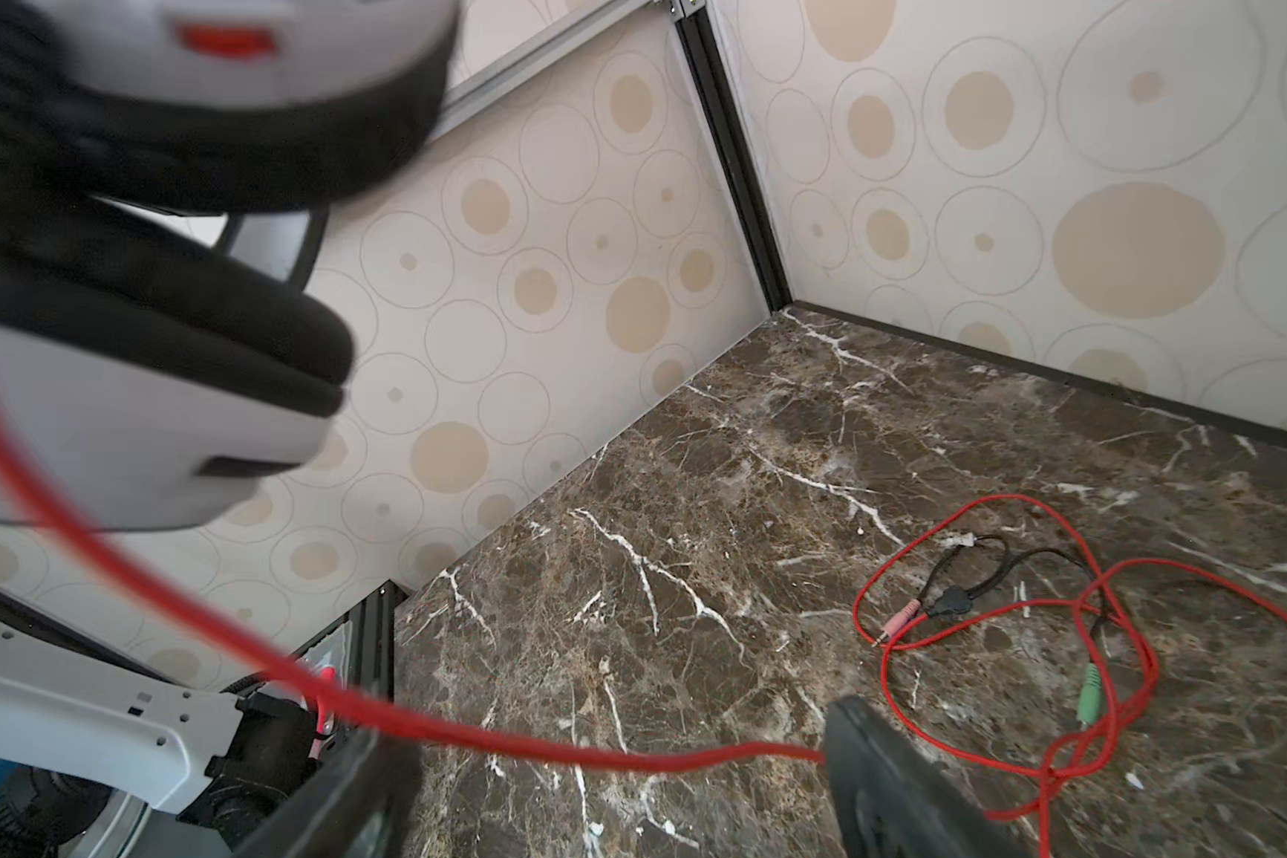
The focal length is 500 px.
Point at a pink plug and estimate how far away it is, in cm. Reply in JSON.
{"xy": [901, 617], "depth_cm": 37.0}
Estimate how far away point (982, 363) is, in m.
0.502
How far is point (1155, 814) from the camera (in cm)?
25.0
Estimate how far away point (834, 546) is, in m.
0.438
